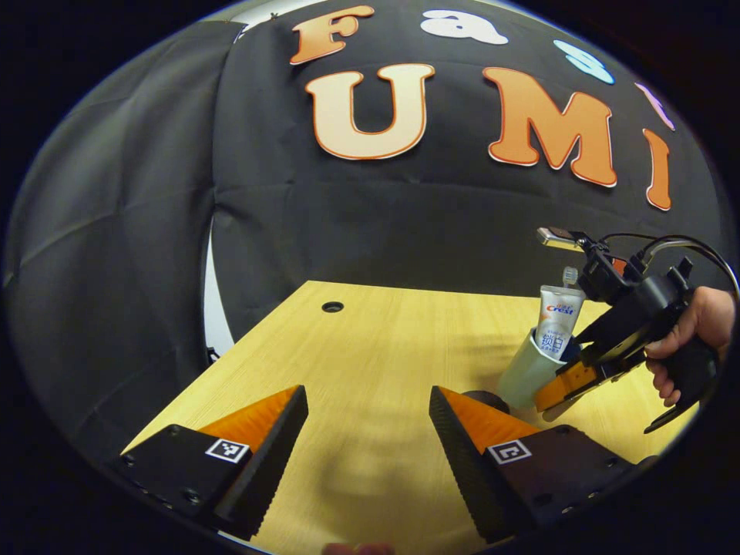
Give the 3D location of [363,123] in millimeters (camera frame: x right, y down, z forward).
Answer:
(-16, -423, 490)

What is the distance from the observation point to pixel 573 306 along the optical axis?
0.207m

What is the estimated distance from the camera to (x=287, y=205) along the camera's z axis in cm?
64.7

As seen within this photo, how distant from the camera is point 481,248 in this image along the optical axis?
1.969 ft

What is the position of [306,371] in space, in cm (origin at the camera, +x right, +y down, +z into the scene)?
(-11.6, 19.3, 40.9)

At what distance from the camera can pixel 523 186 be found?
0.474 metres

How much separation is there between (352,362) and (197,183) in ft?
2.026

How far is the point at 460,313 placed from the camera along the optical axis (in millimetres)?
599

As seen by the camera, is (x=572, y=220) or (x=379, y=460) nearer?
(x=379, y=460)

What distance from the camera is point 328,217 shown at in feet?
2.169

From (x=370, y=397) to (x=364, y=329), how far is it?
211 millimetres

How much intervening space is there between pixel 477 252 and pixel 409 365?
1.261ft

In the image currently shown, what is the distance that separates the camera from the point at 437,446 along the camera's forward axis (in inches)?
9.67

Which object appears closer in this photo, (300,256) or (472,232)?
(472,232)

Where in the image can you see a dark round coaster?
(486,399)

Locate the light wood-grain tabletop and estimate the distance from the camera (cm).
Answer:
(371, 339), 50.9 cm

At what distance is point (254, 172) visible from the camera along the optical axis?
1.857 ft

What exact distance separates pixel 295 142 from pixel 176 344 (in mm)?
689

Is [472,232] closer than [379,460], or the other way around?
[379,460]
